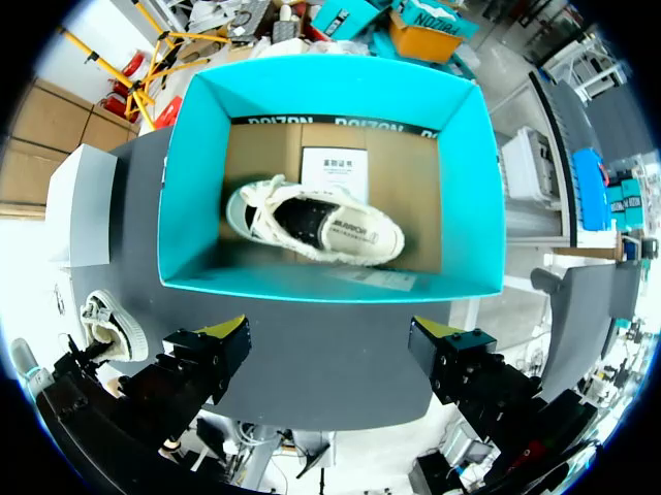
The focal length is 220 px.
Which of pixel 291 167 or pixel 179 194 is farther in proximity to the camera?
pixel 291 167

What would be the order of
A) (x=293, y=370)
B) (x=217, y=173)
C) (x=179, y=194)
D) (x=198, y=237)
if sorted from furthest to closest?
1. (x=293, y=370)
2. (x=217, y=173)
3. (x=198, y=237)
4. (x=179, y=194)

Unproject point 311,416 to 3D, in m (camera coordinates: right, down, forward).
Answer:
(-0.043, 0.360, 0.354)

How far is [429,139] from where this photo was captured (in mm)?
339

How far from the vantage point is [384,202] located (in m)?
0.345

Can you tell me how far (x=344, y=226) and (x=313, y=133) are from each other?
6.96 inches

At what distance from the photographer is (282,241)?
0.828 feet

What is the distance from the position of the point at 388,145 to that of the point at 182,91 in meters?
1.800

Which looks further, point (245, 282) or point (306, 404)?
point (306, 404)

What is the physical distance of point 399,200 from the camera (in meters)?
0.344

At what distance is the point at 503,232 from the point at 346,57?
28.0 cm

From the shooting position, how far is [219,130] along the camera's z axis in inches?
11.57

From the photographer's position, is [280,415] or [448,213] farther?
[280,415]

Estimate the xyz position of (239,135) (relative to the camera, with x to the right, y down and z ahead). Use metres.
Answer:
(-0.168, -0.198, 0.335)

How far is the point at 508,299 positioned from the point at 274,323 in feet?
2.076

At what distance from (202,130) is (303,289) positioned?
10.48 inches

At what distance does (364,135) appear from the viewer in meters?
0.341

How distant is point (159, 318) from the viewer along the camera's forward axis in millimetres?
347

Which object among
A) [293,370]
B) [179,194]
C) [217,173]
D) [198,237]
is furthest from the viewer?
[293,370]

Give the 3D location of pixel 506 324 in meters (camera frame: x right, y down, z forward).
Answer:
(0.533, 0.243, 0.474)

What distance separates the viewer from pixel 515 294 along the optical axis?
0.474 m

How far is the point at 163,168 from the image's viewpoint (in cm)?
34.3

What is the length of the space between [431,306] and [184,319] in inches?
18.68
